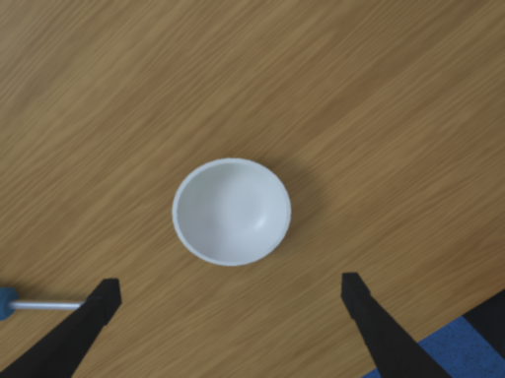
Q: Please state the horizontal and vertical adjustment that aligns the gripper's axis with the screwdriver at pixel (13, 303).
A: Left by 0.171 m, down by 0.068 m.
Q: I need to know which of the bowl at pixel (231, 212) and the surface at (475, 241) is closer to the gripper fingertips.
A: The bowl at pixel (231, 212).
Q: Need the left-right offset of the surface at (194, 233) wrt the fingertips.
A: Left by 0.032 m.
Q: Can you tell me the distance from the gripper's fingers to the surface at (131, 327)?
A: Around 0.186 m.
Q: How far ahead of the fingertips, along the approach axis, is the screwdriver at pixel (13, 303)?
A: Around 0.092 m.
